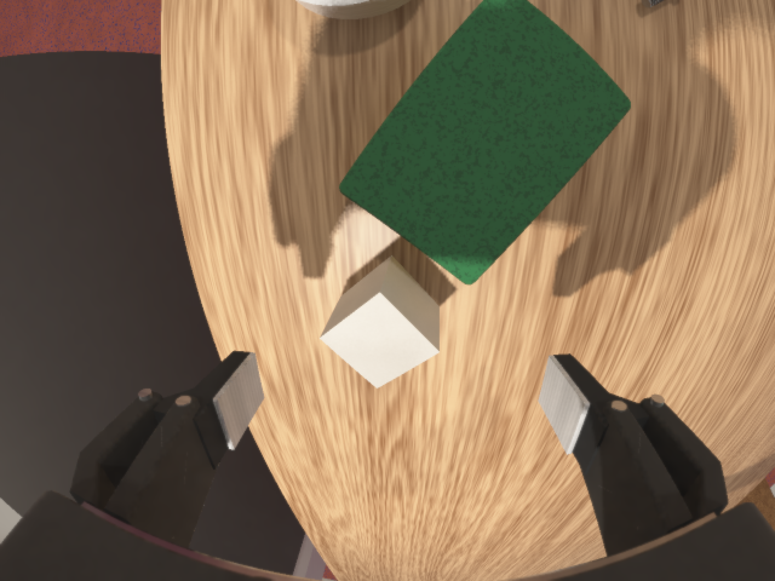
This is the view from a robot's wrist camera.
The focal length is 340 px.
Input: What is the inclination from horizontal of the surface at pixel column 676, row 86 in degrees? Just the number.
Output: 0
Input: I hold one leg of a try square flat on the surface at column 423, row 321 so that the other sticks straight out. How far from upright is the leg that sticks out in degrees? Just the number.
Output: 90
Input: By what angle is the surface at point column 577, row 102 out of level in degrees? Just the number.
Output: 0
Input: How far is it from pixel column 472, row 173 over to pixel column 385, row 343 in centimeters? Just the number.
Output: 7.2
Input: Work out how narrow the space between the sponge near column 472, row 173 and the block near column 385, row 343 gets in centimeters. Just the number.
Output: 1.9
